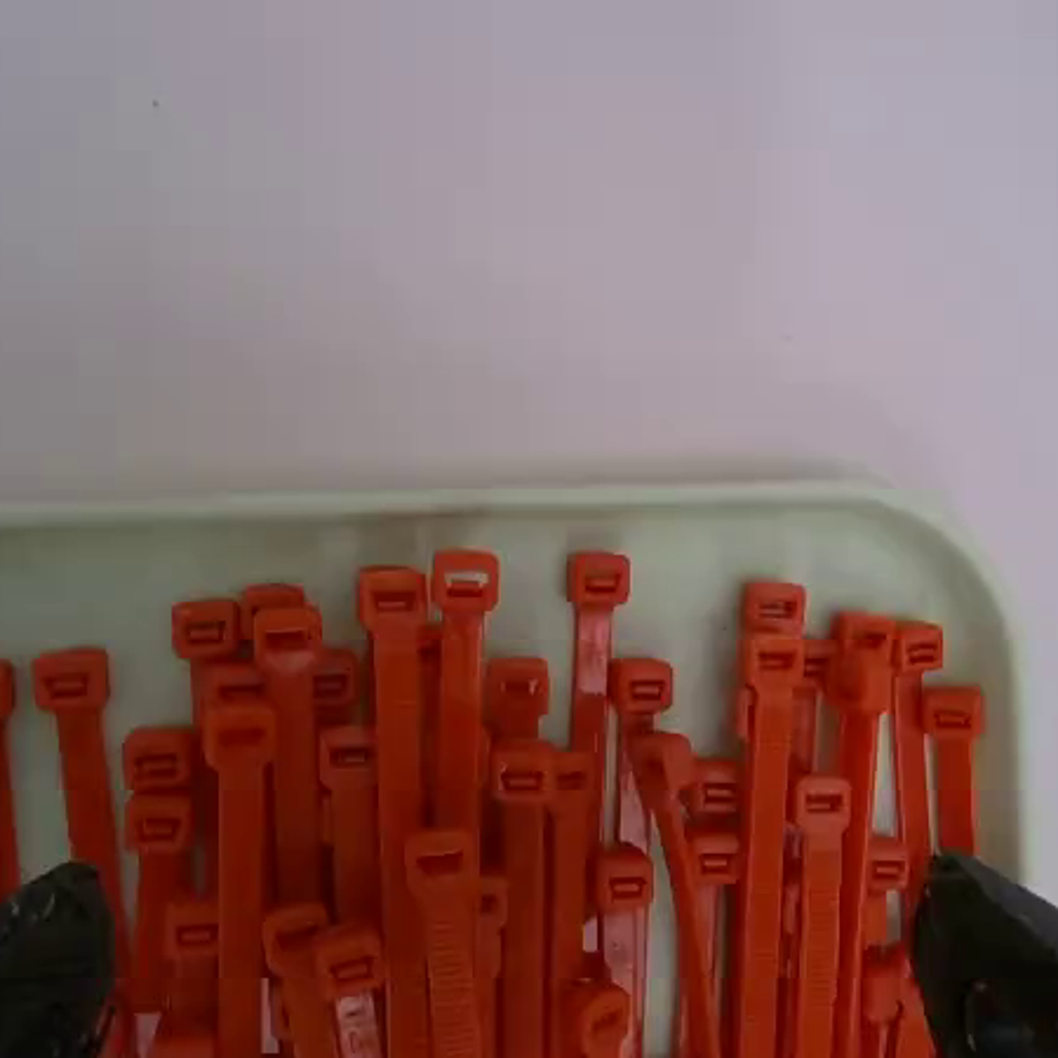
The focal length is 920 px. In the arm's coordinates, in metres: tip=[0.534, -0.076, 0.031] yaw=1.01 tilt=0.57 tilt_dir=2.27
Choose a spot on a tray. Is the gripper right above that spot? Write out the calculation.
Tray: pixel (3, 581)
Going straight down, the gripper lands at: (471, 842)
Error right in the image ~ -0.065 m
Error up in the image ~ 0.036 m
Image right, in the arm's axes = (cos(yaw), sin(yaw)) = (cos(1.01), sin(1.01)) = (0.532, 0.847)
Image up, in the arm's axes = (-sin(yaw), cos(yaw)) = (-0.847, 0.532)
Move = error right * image right + error up * image up = -0.065 * (0.532, 0.847) + 0.036 * (-0.847, 0.532) = (-0.065, -0.036) m
New position = tip + move = (0.534, -0.076) + (-0.065, -0.036) = (0.469, -0.112) m
Distance to move = sqrt((-0.065)**2 + (-0.036)**2) = 0.074 m
Lined up (within 0.02 m)? 0.074 >= 0.02, so no
